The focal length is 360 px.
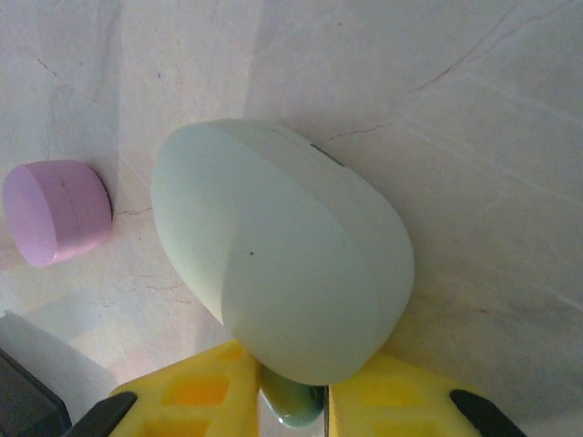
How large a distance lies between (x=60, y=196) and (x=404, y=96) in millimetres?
123

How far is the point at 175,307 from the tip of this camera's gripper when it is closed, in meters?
0.064

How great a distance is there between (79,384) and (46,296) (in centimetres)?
6.9

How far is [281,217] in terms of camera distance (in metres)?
0.061

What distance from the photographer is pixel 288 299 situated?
6.2 centimetres

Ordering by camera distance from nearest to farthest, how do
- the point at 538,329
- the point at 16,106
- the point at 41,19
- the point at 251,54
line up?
the point at 538,329
the point at 251,54
the point at 41,19
the point at 16,106

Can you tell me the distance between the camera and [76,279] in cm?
19.8

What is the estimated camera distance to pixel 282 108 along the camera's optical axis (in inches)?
3.27

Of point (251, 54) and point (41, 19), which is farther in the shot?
point (41, 19)

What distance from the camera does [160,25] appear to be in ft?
0.330

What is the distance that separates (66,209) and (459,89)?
0.132m

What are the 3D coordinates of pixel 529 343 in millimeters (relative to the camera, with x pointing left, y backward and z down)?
(-44, -64, 22)

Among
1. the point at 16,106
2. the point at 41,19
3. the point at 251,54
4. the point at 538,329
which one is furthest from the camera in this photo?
the point at 16,106

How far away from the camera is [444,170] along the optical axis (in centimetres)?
6.5

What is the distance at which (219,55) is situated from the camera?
0.297ft

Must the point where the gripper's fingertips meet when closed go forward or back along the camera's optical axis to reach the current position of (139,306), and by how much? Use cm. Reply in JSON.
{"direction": "forward", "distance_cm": 6.5}

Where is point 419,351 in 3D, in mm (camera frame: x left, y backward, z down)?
(-29, -78, 29)

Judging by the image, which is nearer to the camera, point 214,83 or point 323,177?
point 323,177

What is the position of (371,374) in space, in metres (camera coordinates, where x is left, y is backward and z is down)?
(-0.016, -0.070, 0.030)

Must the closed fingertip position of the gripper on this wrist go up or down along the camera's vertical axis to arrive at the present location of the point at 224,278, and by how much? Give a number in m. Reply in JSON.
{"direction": "up", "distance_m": 0.024}

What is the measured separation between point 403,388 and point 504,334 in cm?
2.1

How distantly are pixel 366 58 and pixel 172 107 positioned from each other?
0.063 metres

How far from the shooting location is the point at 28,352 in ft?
1.094

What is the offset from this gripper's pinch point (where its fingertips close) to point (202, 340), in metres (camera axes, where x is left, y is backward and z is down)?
(0.033, -0.040, 0.010)

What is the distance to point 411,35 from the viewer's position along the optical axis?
62 millimetres

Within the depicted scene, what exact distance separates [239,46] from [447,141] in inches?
2.12

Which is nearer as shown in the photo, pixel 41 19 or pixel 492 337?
pixel 492 337
